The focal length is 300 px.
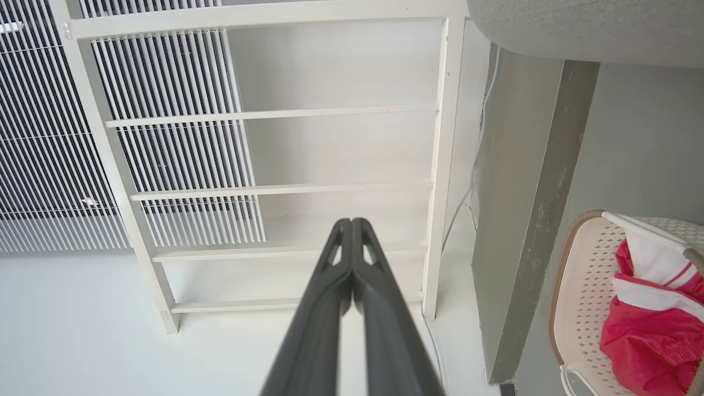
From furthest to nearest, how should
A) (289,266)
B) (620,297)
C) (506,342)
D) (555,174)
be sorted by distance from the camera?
(289,266) > (506,342) > (555,174) > (620,297)

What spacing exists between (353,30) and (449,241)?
77.5 centimetres

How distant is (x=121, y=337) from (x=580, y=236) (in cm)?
133.8

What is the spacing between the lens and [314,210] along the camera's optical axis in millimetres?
1103

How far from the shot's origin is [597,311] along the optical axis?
51.0 cm

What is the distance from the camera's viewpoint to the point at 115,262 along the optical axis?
1.069 meters

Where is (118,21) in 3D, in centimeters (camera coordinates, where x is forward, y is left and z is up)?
(62.8, 52.2, 39.7)

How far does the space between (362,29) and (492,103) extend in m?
0.440

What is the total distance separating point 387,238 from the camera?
1.126 metres

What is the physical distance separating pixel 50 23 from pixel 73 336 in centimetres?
100.3

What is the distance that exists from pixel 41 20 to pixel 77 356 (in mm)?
1055

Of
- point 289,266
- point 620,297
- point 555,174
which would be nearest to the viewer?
point 620,297

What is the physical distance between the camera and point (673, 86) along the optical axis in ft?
1.386

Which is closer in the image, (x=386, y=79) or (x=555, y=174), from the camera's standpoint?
(x=555, y=174)

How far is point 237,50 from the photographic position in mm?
898

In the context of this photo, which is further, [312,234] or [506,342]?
[312,234]

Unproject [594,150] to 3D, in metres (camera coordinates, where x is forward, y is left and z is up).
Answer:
(0.584, -0.482, 0.094)

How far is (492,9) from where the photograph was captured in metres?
0.316

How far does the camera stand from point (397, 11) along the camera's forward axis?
648 mm

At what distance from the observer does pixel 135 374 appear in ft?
3.035

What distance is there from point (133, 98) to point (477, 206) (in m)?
1.055

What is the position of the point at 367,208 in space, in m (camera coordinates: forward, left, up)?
(1.103, -0.059, -0.039)
